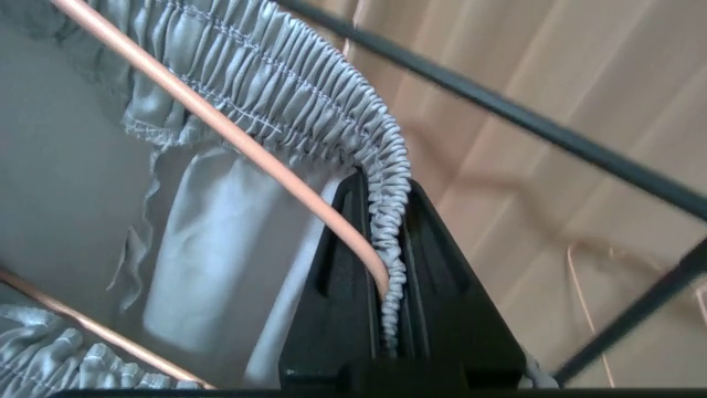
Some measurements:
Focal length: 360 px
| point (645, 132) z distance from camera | 46 cm |
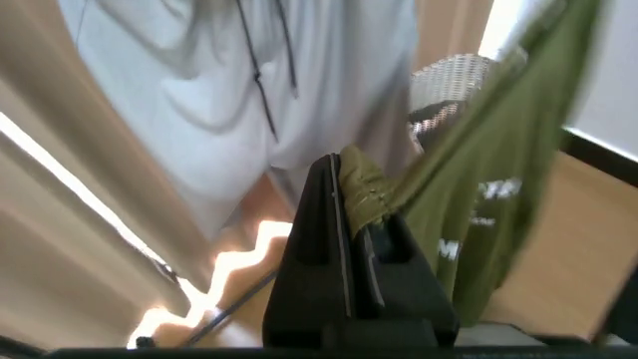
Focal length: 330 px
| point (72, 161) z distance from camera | 52 cm |
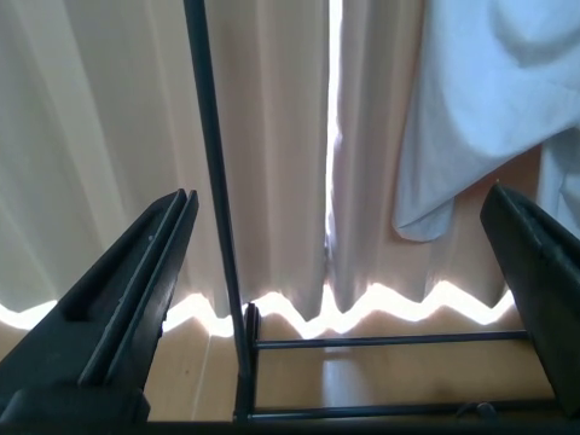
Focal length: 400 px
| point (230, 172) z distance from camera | 75 cm |
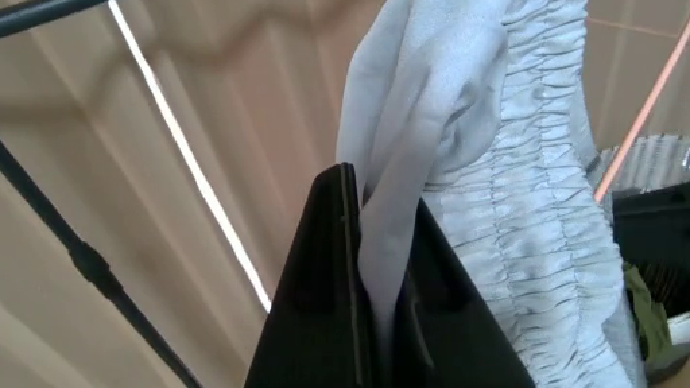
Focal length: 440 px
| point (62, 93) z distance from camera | 60 cm |
